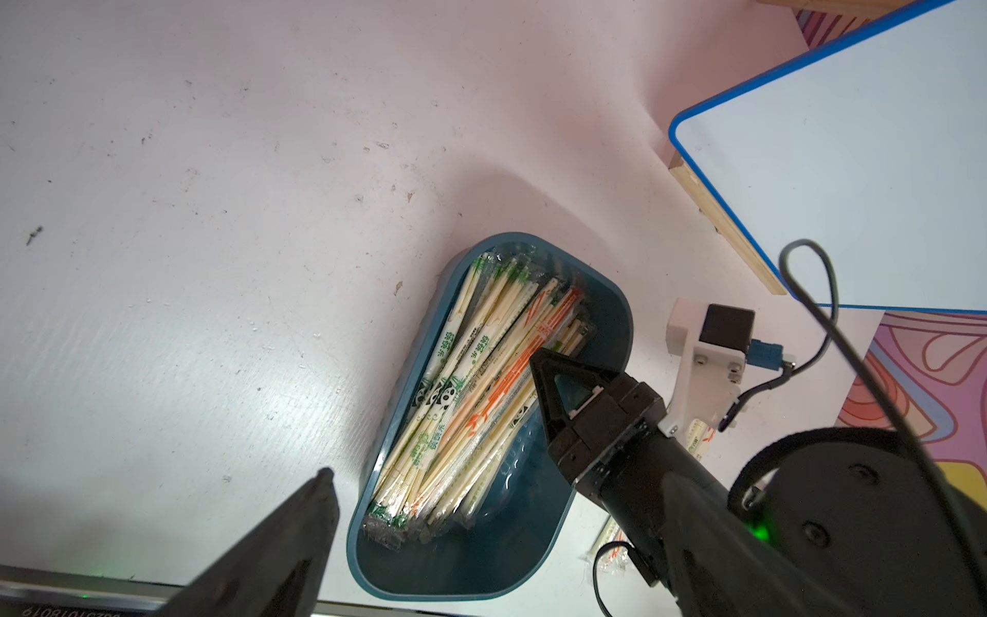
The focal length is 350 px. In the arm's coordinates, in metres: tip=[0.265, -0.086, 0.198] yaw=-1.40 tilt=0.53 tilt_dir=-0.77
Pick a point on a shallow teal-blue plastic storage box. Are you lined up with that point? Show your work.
Shallow teal-blue plastic storage box: at (474, 564)
Where the gripper would land: (389, 336)
Gap right in the picture ~ 0.050 m
Gap up in the picture ~ -0.174 m
Picture right, in the arm's axes = (cos(yaw), sin(yaw)) = (cos(-1.40), sin(-1.40)) = (0.170, -0.985)
Picture up, in the arm's axes = (-sin(yaw), cos(yaw)) = (0.985, 0.170)
Move = gap right * picture right + gap up * picture up = 0.050 * (0.170, -0.985) + (-0.174) * (0.985, 0.170) = (-0.163, -0.079) m
New position = tip + move = (0.265, -0.086) + (-0.163, -0.079) = (0.102, -0.165) m
Distance to move = sqrt((-0.163)**2 + (-0.079)**2) = 0.181 m
Lined up (within 0.02 m)? 0.181 >= 0.02, so no
